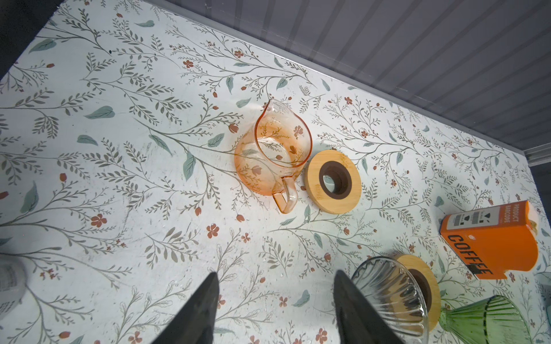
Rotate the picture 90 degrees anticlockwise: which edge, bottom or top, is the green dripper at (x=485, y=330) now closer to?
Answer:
Top
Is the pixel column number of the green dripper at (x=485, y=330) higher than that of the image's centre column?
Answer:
Yes
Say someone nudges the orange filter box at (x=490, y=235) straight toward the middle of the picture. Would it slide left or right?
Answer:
Left
